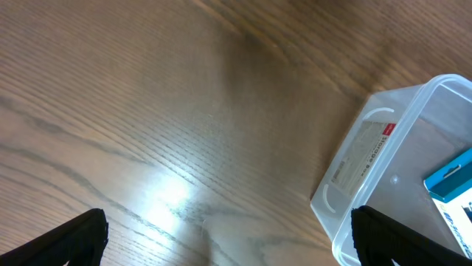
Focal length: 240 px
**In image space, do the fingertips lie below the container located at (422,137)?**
Yes

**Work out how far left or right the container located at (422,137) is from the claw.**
Right 23.3 centimetres

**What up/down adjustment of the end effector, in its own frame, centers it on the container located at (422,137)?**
Down 6.4 centimetres

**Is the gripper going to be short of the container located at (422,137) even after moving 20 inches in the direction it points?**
No

